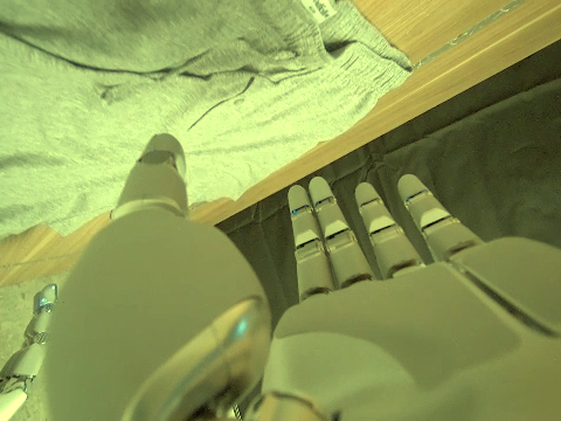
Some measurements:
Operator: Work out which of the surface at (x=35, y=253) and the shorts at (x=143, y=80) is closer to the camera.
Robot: That would be the shorts at (x=143, y=80).
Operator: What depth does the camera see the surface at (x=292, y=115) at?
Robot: About 0.335 m.
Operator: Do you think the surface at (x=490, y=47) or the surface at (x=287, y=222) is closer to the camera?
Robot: The surface at (x=490, y=47) is nearer.
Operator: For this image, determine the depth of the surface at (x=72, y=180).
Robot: Roughly 0.304 m.
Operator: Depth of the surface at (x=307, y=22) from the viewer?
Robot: Maybe 0.204 m.
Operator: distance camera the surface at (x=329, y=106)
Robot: Roughly 0.336 m from the viewpoint.
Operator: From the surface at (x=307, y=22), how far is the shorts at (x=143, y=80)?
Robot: Just about 0.136 m.
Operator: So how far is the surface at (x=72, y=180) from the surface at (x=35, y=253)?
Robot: Straight line: 0.376 m.
